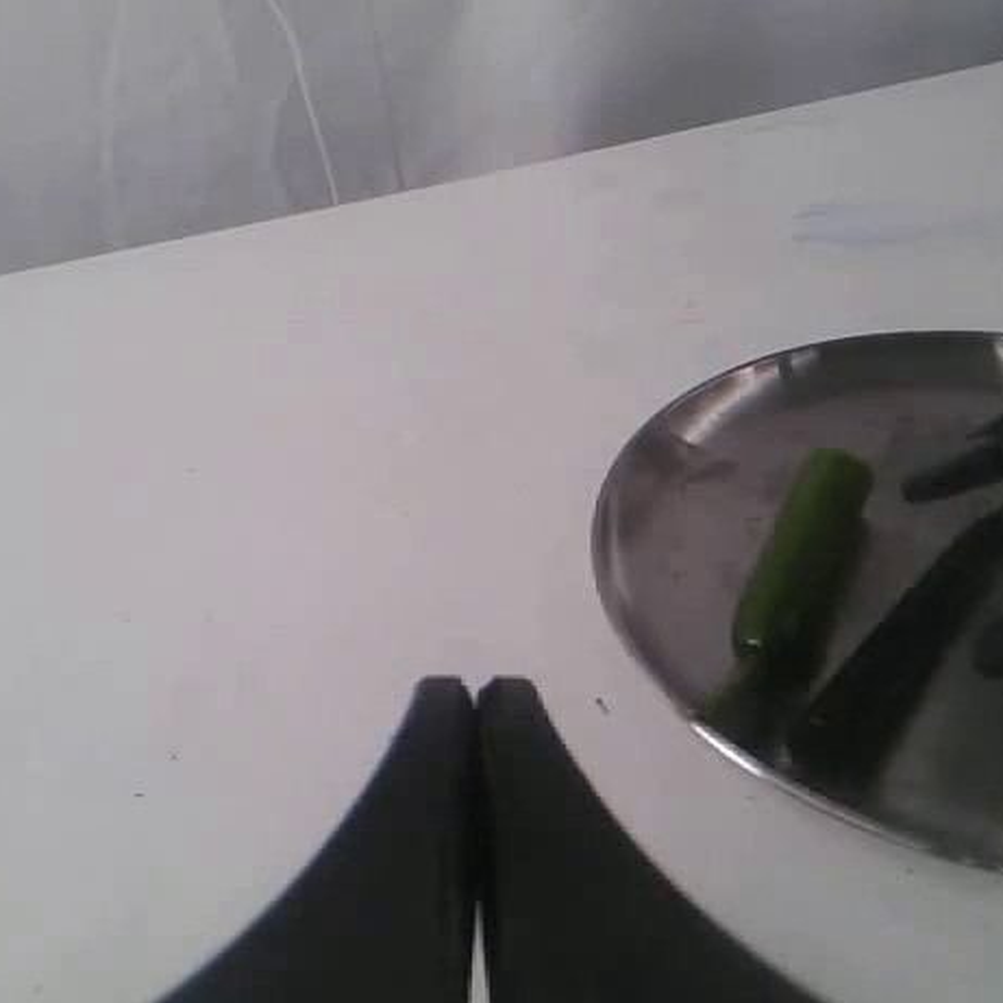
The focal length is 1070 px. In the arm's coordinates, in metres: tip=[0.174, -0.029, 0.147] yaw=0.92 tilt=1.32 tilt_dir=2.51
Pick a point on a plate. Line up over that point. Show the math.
Plate: at (679, 462)
Spot straight below the gripper: below the picture
Offset right in the picture ~ 0.069 m
Offset up in the picture ~ 0.249 m
Picture right, in the arm's axes = (cos(yaw), sin(yaw)) = (cos(0.92), sin(0.92)) = (0.606, 0.796)
Picture up, in the arm's axes = (-sin(yaw), cos(yaw)) = (-0.796, 0.606)
Move = offset right * picture right + offset up * picture up = 0.069 * (0.606, 0.796) + 0.249 * (-0.796, 0.606) = (-0.156, 0.206) m
Target = tip + move = (0.174, -0.029) + (-0.156, 0.206) = (0.018, 0.177) m
Length of the move = sqrt((-0.156)**2 + 0.206**2) = 0.258 m
Lined up before moving (within 0.02 m)? 0.258 >= 0.02, so no
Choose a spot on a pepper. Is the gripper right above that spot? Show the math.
Pepper: at (799, 551)
Spot straight below the gripper: below the picture
Offset right in the picture ~ 0.094 m
Offset up in the picture ~ 0.181 m
Picture right, in the arm's axes = (cos(yaw), sin(yaw)) = (cos(0.92), sin(0.92)) = (0.606, 0.796)
Picture up, in the arm's axes = (-sin(yaw), cos(yaw)) = (-0.796, 0.606)
Move = offset right * picture right + offset up * picture up = 0.094 * (0.606, 0.796) + 0.181 * (-0.796, 0.606) = (-0.087, 0.185) m
Target = tip + move = (0.174, -0.029) + (-0.087, 0.185) = (0.087, 0.156) m
Length of the move = sqrt((-0.087)**2 + 0.185**2) = 0.204 m
Lined up (within 0.02 m)? 0.204 >= 0.02, so no
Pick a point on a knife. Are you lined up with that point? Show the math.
Knife: at (897, 651)
Spot straight below the gripper: below the picture
Offset right in the picture ~ 0.115 m
Offset up in the picture ~ 0.148 m
Picture right, in the arm's axes = (cos(yaw), sin(yaw)) = (cos(0.92), sin(0.92)) = (0.606, 0.796)
Picture up, in the arm's axes = (-sin(yaw), cos(yaw)) = (-0.796, 0.606)
Move = offset right * picture right + offset up * picture up = 0.115 * (0.606, 0.796) + 0.148 * (-0.796, 0.606) = (-0.048, 0.181) m
Target = tip + move = (0.174, -0.029) + (-0.048, 0.181) = (0.126, 0.152) m
Length of the move = sqrt((-0.048)**2 + 0.181**2) = 0.187 m
Lined up (within 0.02 m)? 0.187 >= 0.02, so no
